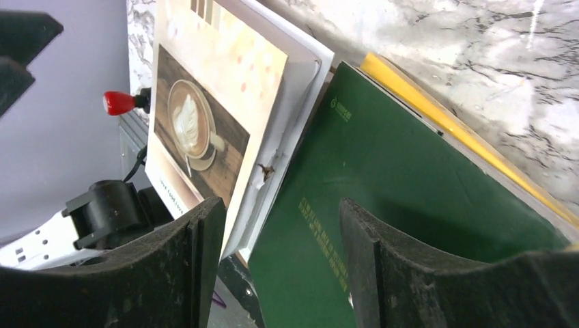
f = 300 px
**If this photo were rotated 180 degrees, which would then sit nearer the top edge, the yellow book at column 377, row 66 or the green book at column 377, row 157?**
The green book

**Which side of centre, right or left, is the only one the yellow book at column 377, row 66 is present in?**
Right

